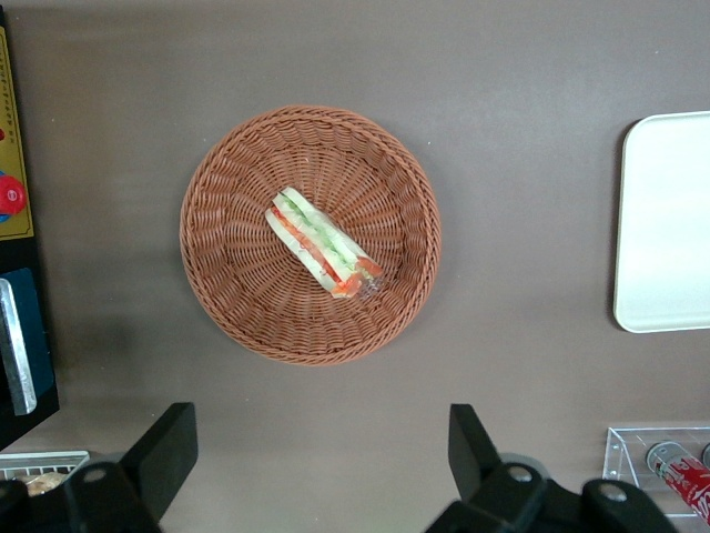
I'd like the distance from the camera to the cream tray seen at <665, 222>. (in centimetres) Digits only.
52.0

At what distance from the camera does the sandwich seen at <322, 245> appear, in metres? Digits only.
0.435

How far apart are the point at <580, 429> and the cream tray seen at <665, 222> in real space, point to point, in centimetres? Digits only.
29.2

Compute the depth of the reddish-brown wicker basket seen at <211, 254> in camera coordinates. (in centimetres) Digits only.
51.4

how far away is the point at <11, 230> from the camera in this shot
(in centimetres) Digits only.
47.9

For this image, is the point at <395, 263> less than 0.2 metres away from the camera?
Nope.

